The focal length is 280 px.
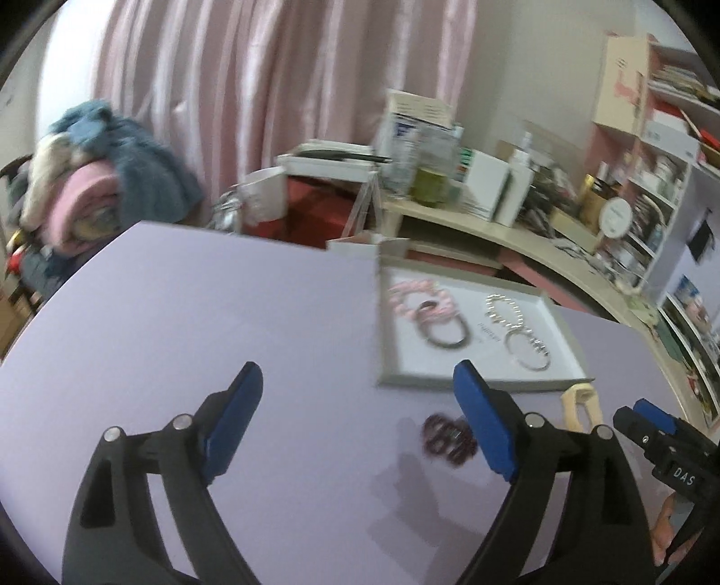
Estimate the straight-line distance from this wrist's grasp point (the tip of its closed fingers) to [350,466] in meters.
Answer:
0.11

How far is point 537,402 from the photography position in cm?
24.8

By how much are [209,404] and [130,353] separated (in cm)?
22.9

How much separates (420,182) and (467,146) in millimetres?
453

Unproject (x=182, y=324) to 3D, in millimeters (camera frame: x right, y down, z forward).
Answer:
(-190, 33, 252)

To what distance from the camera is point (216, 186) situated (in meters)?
0.91

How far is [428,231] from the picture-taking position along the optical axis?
763mm

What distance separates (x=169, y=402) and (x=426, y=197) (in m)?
0.69

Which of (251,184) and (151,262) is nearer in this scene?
(151,262)

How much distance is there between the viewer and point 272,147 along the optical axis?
0.84 meters

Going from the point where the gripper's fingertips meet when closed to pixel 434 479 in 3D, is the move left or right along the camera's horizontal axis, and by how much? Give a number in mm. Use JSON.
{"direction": "right", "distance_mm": 60}

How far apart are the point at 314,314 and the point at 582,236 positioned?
1011 mm

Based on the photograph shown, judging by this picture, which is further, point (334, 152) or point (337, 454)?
point (334, 152)

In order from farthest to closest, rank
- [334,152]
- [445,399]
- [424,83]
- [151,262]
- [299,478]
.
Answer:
[424,83] → [334,152] → [151,262] → [445,399] → [299,478]

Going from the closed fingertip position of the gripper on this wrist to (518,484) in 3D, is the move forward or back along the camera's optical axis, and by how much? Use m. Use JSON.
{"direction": "back", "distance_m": 0.084}

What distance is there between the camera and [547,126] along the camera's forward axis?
2.576 ft

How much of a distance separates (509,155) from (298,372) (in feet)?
3.54

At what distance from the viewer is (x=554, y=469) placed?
48 millimetres

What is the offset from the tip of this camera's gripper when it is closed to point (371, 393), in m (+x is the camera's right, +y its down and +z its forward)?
(0.012, 0.055, 0.107)

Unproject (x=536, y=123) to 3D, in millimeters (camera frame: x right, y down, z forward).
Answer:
(721, -693, 788)

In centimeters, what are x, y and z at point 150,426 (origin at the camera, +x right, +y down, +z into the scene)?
(-17.3, 11.0, 16.1)

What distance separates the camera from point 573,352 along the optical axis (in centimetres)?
30.2

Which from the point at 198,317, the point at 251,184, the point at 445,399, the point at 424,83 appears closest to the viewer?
the point at 445,399

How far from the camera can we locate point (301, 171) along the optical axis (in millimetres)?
571

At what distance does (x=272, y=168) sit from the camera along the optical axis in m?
0.57

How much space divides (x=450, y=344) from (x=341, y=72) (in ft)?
2.91

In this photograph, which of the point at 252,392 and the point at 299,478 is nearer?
the point at 252,392
